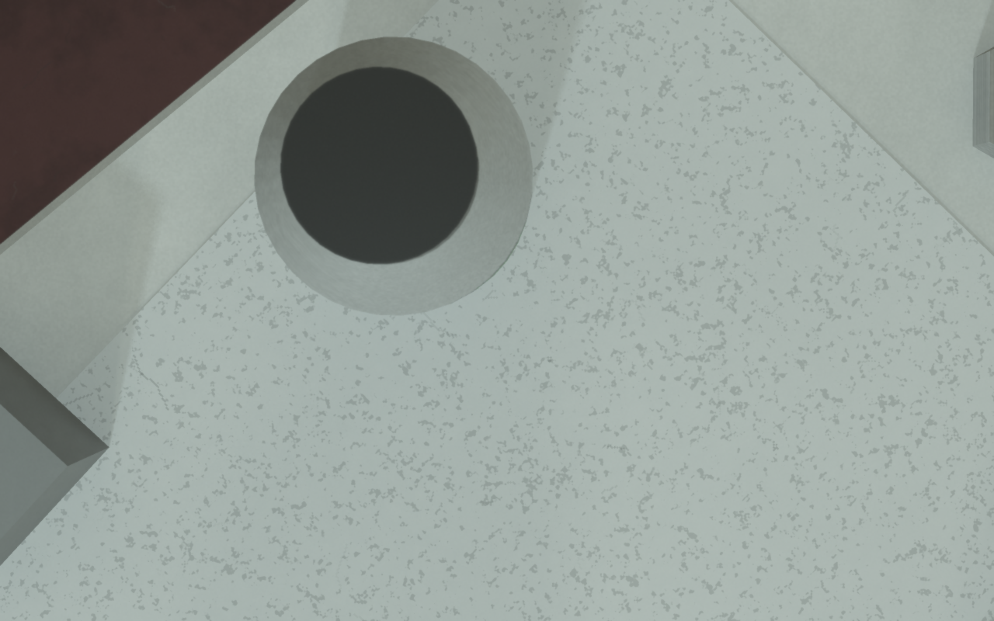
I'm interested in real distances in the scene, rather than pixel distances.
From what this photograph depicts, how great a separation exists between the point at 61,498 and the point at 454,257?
14.6cm

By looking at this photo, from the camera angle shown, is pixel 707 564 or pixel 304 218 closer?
pixel 304 218

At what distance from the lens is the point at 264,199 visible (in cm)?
37.3

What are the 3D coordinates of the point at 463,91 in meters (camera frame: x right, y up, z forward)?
(-0.006, 0.036, 0.363)

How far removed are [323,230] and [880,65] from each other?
175 mm

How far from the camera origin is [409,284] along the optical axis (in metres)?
0.365

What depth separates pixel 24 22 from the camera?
1288 mm

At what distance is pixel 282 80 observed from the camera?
18.52 inches

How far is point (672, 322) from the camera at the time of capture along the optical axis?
1.543ft

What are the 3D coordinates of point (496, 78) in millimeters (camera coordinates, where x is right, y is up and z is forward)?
(0, 49, 469)

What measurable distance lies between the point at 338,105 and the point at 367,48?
0.038 m

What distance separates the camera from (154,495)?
472 millimetres

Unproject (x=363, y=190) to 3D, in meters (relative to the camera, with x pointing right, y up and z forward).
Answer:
(-0.020, 0.018, 0.337)

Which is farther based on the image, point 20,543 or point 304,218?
point 20,543

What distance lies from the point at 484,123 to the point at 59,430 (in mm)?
133

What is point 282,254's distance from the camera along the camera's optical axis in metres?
0.376

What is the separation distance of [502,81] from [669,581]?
0.366 feet

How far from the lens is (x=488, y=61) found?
46.9cm

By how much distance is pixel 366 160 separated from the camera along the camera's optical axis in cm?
33.7

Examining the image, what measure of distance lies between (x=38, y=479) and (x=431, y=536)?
88mm

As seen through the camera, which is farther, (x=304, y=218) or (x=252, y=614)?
(x=252, y=614)
